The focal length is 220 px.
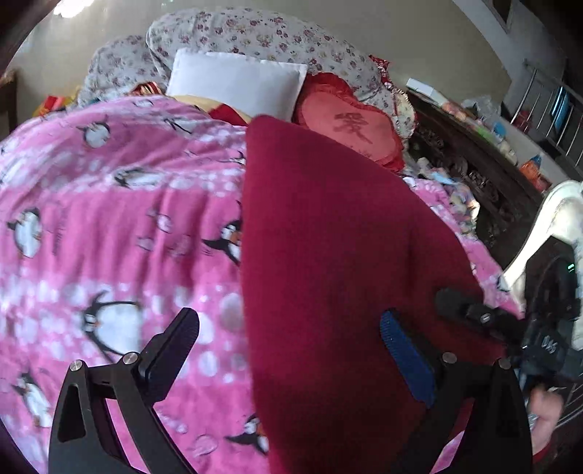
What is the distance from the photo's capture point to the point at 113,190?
130 mm

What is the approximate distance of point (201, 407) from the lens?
10.2 cm

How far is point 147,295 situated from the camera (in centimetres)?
11.9

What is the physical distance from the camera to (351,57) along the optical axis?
1.906 feet

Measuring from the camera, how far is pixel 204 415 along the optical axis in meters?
0.10

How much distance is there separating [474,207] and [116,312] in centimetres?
88.3

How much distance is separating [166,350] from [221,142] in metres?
0.26

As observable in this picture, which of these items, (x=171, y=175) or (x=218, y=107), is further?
(x=218, y=107)

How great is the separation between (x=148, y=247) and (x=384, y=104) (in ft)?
3.07

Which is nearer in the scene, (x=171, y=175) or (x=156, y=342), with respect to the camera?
(x=156, y=342)

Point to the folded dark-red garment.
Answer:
(328, 255)

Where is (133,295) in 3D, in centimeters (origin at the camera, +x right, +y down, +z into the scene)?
(-9.8, 3.2, 11.5)

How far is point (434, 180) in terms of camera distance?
595 millimetres

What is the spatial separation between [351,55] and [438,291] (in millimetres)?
865

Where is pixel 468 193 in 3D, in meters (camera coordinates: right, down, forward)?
(0.616, -0.178, 0.581)

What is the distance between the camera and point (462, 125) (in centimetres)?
69.2

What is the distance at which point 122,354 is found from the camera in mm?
101

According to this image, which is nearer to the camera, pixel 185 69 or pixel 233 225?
pixel 233 225
